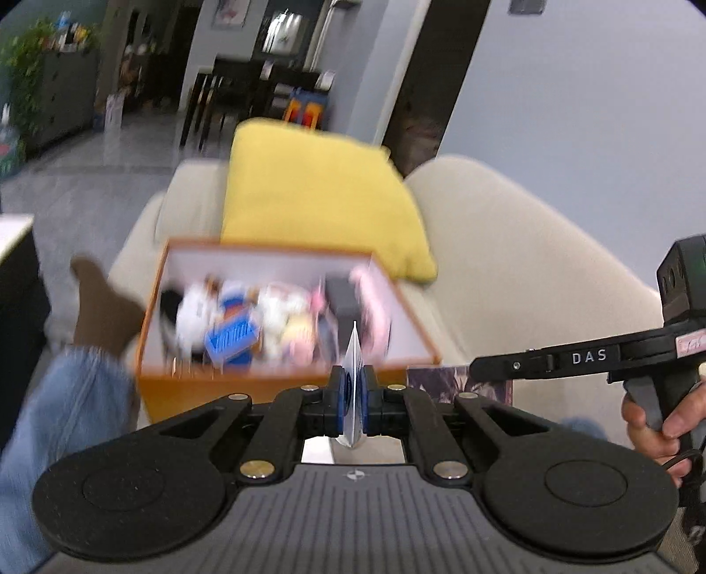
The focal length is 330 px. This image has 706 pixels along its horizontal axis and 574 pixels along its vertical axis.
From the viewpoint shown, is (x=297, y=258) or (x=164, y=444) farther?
(x=297, y=258)

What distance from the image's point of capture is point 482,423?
7.6 cm

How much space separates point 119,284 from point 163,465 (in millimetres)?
574

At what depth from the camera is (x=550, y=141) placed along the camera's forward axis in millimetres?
677

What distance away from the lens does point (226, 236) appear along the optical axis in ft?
1.810

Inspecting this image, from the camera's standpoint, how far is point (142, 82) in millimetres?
3371

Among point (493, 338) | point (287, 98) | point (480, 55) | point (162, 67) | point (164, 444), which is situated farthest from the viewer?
point (162, 67)

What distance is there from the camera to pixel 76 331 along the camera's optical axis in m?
0.316

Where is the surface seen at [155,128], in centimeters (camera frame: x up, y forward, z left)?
(181.3, 276.7, 218.2)

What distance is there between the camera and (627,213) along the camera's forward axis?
1.617 ft

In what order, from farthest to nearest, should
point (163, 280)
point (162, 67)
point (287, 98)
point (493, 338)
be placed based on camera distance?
point (162, 67), point (287, 98), point (493, 338), point (163, 280)

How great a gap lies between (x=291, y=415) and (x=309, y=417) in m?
0.011

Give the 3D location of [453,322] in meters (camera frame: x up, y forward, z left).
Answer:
(-0.052, 0.622, -0.189)

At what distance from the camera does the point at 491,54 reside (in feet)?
2.729

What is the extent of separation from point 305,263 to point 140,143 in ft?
9.824

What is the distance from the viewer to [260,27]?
3222 mm

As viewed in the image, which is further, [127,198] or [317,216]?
[127,198]

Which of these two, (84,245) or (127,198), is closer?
(84,245)

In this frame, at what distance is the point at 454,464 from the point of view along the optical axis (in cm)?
6.1

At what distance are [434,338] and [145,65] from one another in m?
5.438

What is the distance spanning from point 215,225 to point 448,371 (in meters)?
0.574

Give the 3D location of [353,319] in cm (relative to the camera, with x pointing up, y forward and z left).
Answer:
(-3.0, 41.2, 0.3)

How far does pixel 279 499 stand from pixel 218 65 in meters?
3.030
